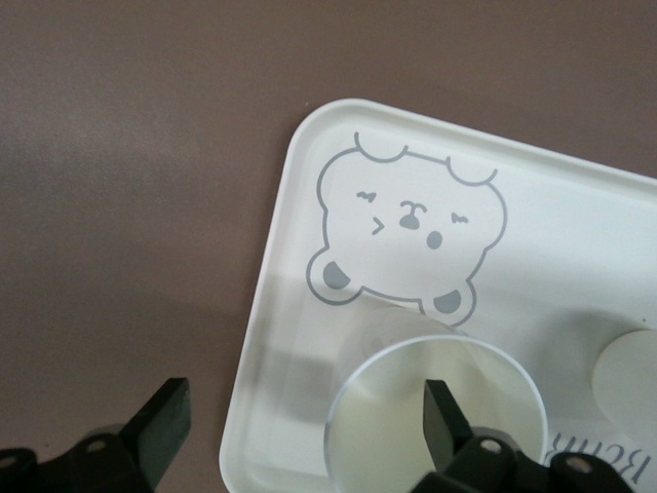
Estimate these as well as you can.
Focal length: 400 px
Input: Which side edge of the image is the cream bear tray seen at column 524, row 245 close to, left or right?
Output: Right
Input: For the slowest grab of the cream bear tray seen at column 524, row 245, should the gripper parked at the left or right edge of the picture be used?
Output: Left
